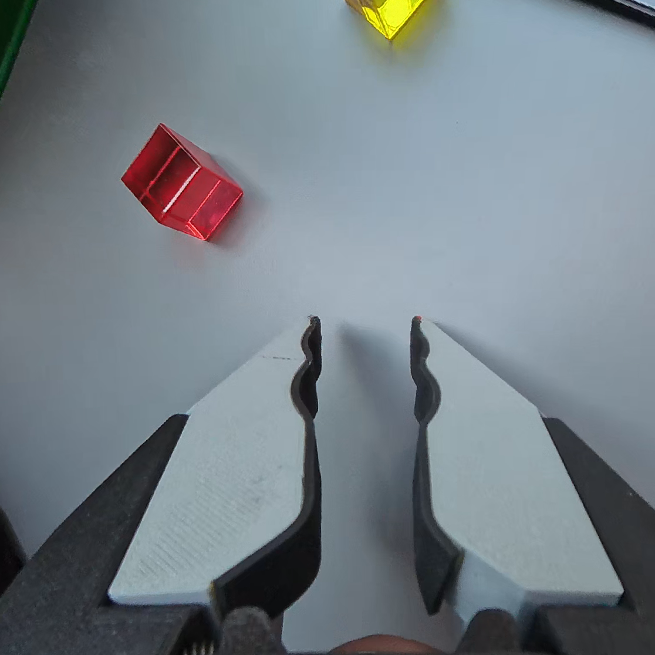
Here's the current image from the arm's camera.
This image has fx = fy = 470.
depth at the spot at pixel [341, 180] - 16.9 centimeters.
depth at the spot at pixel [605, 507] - 7.0 centimeters.
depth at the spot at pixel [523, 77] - 14.6 centimeters.
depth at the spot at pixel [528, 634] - 5.9 centimeters.
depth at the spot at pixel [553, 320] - 13.7 centimeters.
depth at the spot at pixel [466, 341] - 14.8 centimeters.
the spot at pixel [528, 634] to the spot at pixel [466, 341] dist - 9.8 centimeters.
